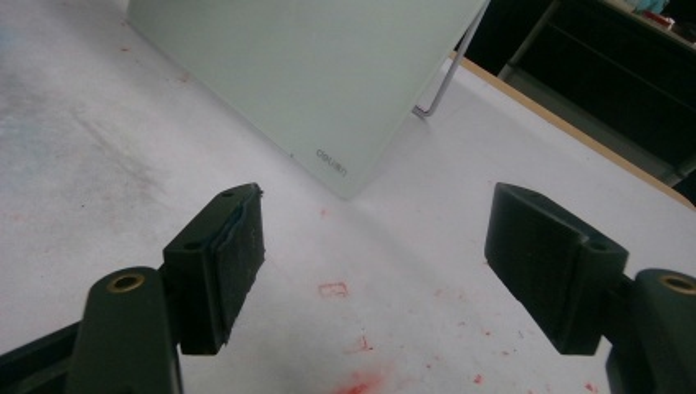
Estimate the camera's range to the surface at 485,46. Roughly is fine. 163 cm
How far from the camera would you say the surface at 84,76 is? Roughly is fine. 20 cm
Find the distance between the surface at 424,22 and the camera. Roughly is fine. 17 cm
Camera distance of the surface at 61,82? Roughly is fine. 19 cm
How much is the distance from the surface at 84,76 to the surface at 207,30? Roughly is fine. 7 cm
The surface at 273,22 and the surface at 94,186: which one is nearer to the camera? The surface at 94,186
